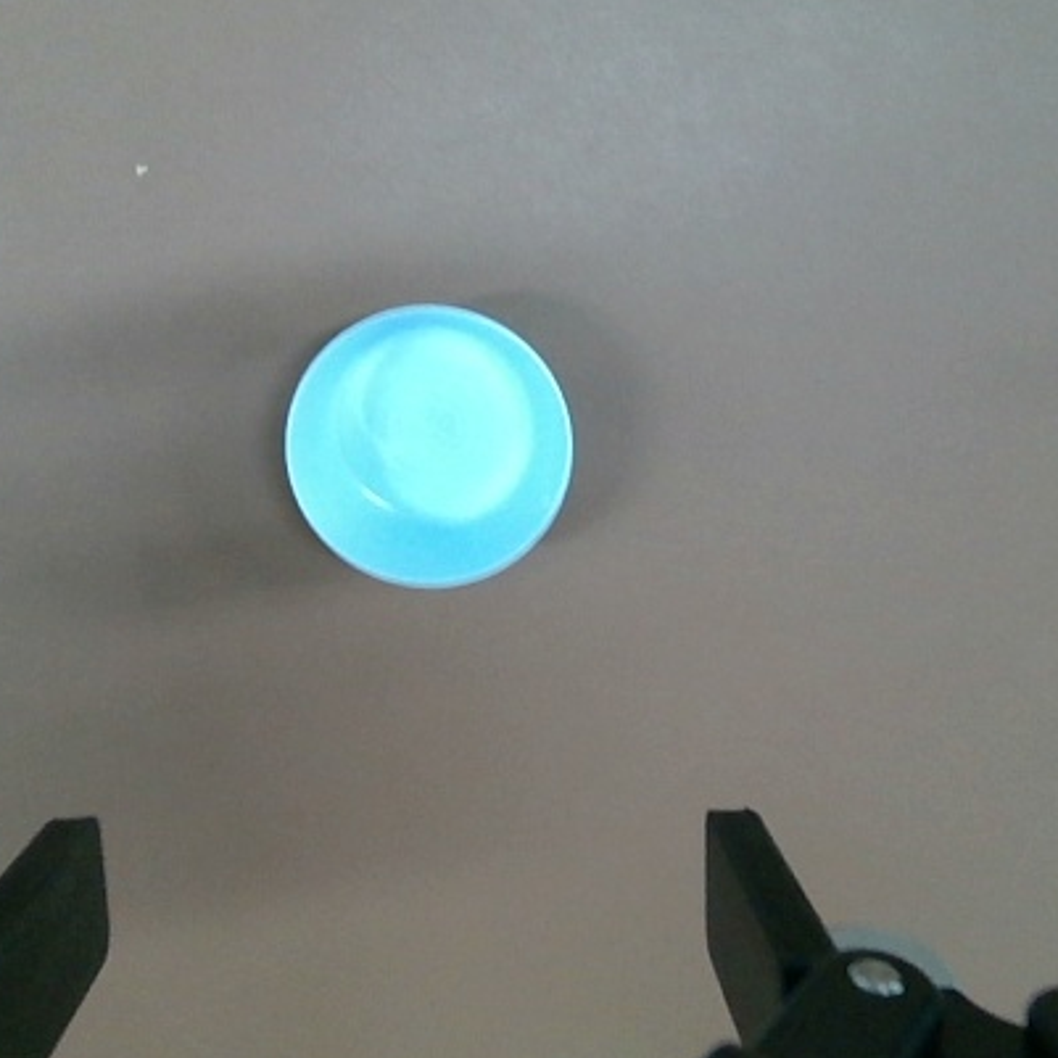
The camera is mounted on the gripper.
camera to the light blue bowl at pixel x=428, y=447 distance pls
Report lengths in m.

0.471 m

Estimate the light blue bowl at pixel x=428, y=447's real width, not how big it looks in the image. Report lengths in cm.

12.6 cm

